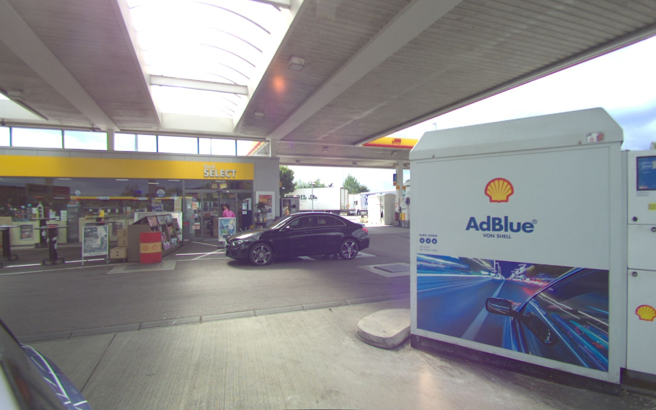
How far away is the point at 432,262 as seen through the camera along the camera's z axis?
9629 millimetres

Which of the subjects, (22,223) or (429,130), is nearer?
(429,130)

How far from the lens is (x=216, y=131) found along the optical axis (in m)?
15.7

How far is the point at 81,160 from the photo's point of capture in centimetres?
1429

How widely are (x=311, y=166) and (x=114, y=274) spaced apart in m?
21.2

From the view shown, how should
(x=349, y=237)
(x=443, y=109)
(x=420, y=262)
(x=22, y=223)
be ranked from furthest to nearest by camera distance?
(x=22, y=223) → (x=349, y=237) → (x=420, y=262) → (x=443, y=109)

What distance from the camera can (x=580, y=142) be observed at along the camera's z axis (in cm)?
279

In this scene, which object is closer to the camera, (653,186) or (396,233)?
(653,186)

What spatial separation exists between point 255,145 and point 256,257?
1198 cm

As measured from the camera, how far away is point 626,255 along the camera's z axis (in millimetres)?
2592

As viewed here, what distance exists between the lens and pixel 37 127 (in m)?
14.1

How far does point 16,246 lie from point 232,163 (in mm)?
9067

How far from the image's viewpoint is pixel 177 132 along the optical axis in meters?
15.8

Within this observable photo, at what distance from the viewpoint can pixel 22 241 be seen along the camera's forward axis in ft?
44.8

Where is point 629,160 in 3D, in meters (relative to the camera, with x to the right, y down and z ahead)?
(2.34, -0.32, 2.60)

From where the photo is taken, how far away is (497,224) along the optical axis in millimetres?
3155

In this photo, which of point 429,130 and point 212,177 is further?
point 212,177

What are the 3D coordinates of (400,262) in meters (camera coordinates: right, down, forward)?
(2.21, 1.63, 9.68)

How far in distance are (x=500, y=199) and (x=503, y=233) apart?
303mm

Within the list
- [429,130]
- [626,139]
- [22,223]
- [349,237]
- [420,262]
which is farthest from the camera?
[22,223]

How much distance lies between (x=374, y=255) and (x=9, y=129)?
602 inches

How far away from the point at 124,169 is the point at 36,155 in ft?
10.3

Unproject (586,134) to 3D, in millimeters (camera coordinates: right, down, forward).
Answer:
(2128, -544, 2753)
